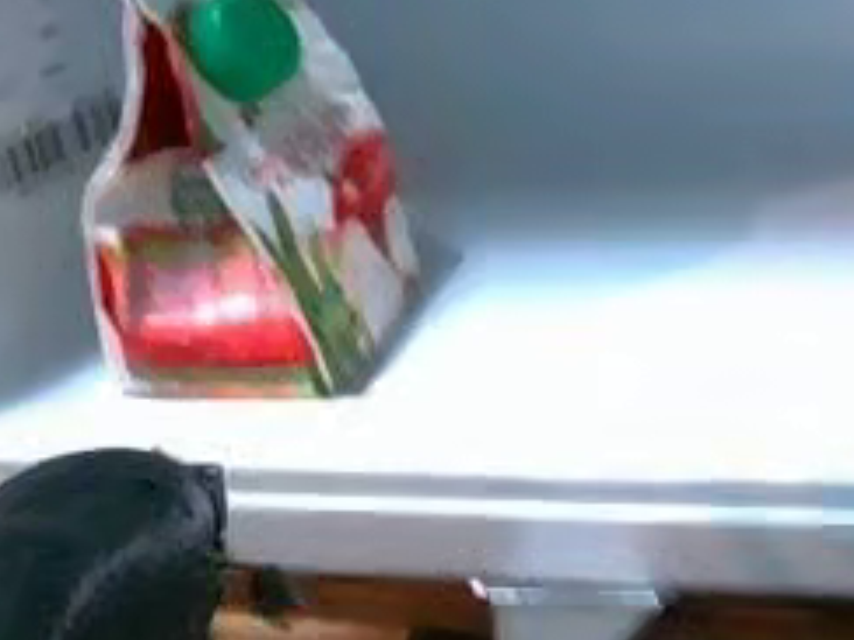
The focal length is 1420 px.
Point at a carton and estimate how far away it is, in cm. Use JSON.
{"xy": [232, 176], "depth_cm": 34.9}
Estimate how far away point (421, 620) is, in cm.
36.3
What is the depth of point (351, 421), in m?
0.364
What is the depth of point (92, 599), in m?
0.075
